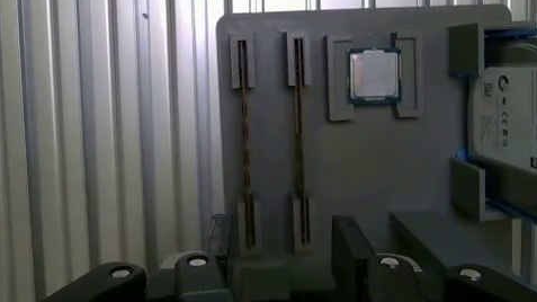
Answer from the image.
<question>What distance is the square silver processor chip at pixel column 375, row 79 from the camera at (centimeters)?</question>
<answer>29.7 cm</answer>
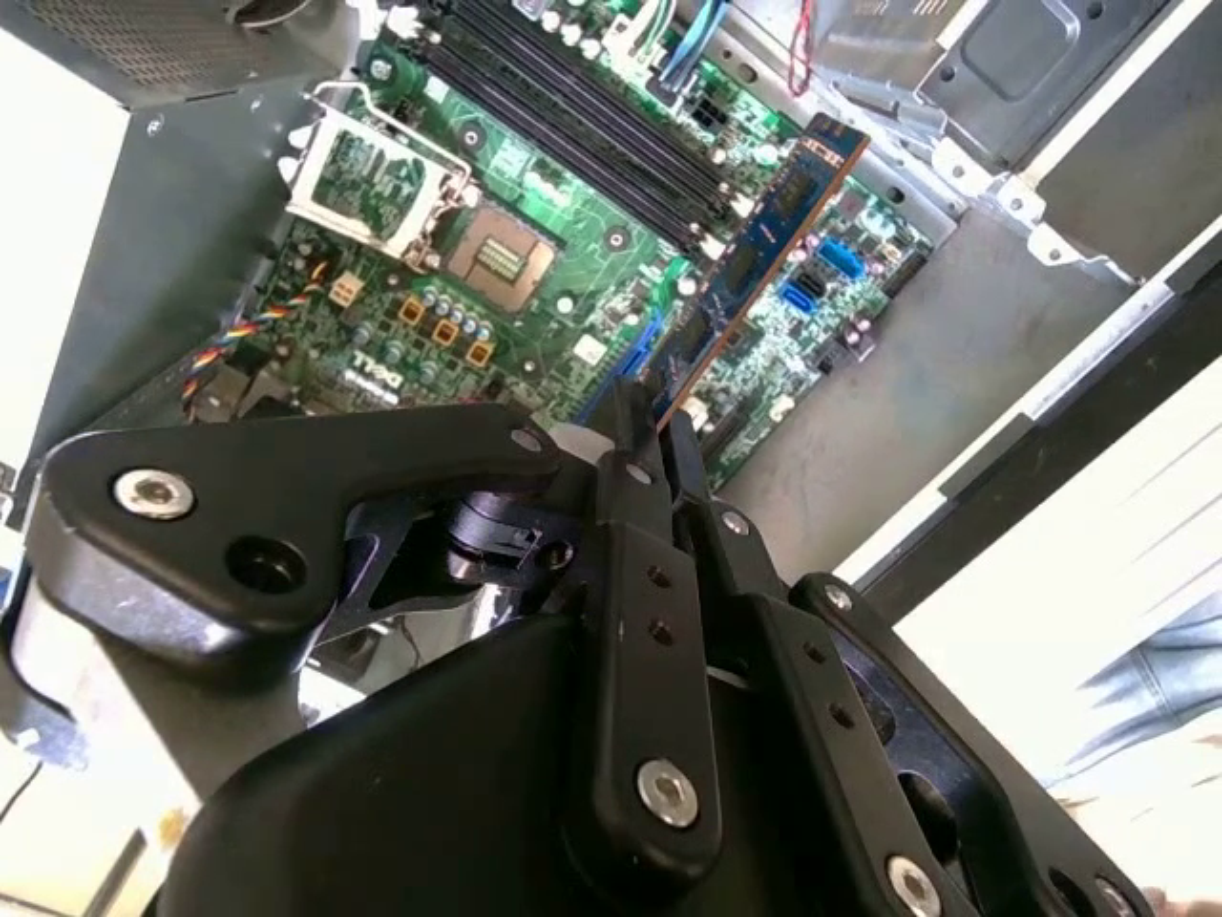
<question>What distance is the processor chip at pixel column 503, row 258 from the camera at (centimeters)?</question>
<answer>34.5 cm</answer>
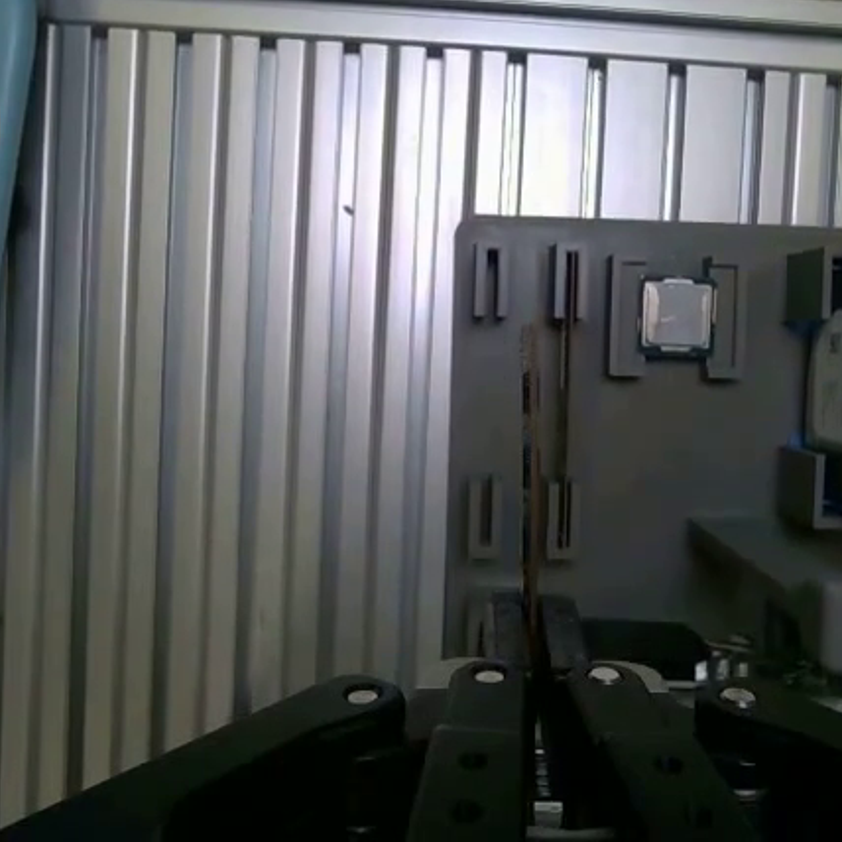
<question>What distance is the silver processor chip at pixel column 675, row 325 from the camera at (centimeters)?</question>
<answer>36.2 cm</answer>
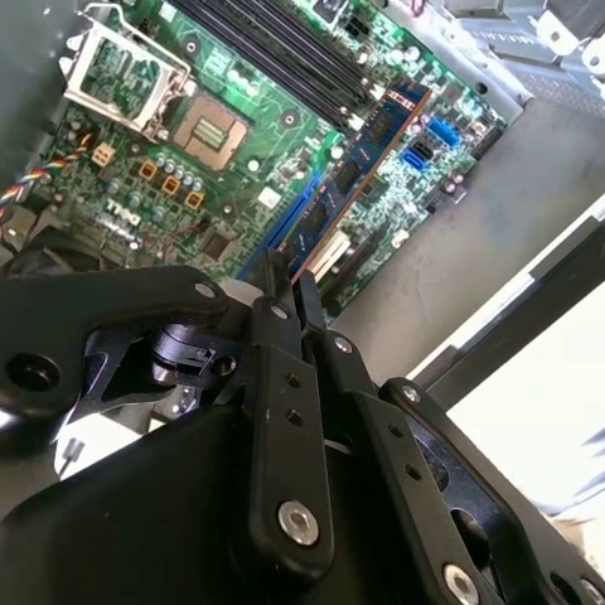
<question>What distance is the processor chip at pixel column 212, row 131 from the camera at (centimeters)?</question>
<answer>33.1 cm</answer>
